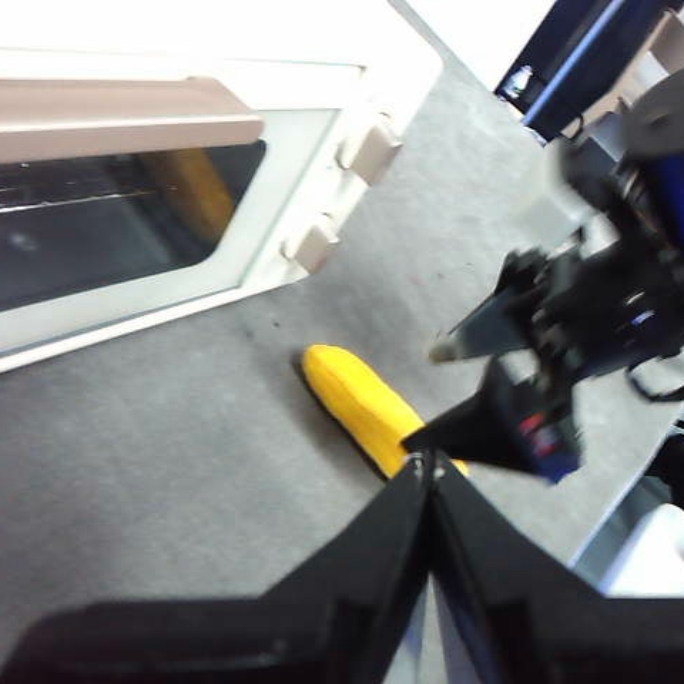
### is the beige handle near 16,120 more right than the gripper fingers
no

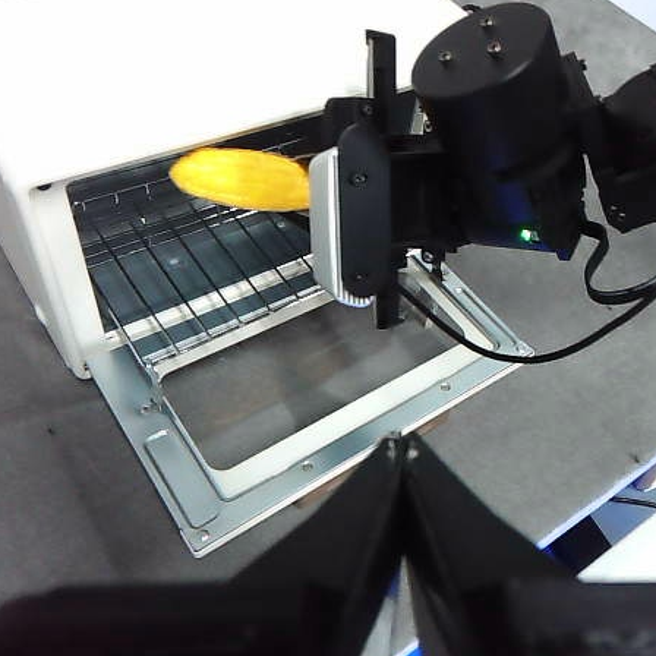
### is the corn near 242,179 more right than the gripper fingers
no

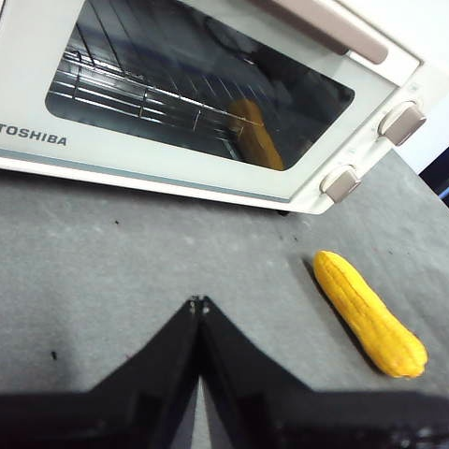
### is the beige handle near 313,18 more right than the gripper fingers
yes

